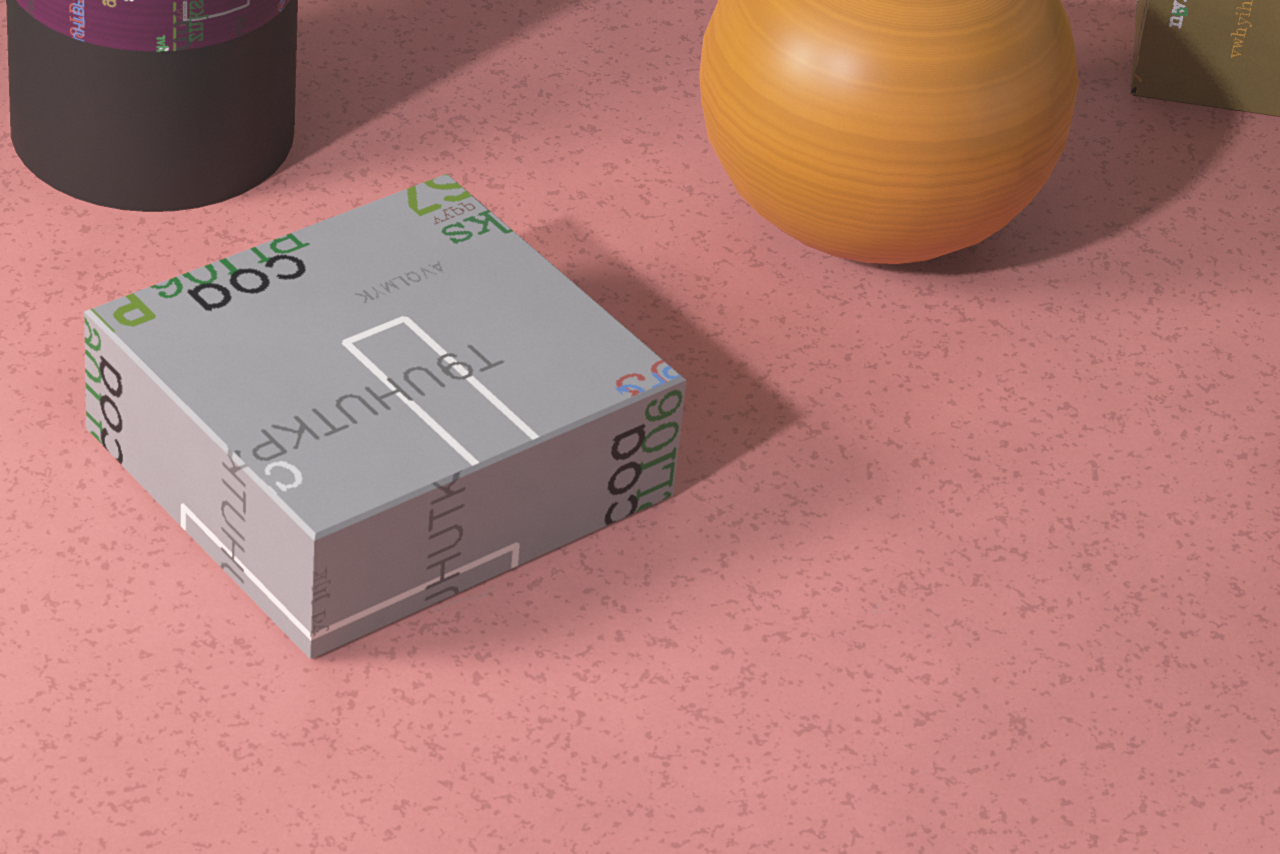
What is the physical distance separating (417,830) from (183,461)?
0.292ft

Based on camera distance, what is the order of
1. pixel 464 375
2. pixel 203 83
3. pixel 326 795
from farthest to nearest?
pixel 203 83
pixel 464 375
pixel 326 795

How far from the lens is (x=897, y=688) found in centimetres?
68.2

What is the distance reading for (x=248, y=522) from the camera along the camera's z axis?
675 millimetres

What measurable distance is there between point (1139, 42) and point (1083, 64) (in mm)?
17

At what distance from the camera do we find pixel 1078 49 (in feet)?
2.784

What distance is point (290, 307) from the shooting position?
2.311ft

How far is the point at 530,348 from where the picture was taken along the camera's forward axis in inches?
27.59

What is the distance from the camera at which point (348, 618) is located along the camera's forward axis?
0.674 m

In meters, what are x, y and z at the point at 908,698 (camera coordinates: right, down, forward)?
(0.049, 0.049, 0.680)

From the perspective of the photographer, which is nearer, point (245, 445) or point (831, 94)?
point (245, 445)

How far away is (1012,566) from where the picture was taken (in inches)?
27.96

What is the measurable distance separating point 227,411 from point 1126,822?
17.7 centimetres

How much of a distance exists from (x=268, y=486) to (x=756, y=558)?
98mm

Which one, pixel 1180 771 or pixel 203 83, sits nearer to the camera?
pixel 1180 771

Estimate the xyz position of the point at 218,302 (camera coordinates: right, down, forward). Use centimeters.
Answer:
(-7.9, -2.3, 70.4)

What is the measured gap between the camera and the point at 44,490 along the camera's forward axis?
2.312 feet

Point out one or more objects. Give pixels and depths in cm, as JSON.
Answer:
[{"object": "box", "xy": [380, 410], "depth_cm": 68.3}]
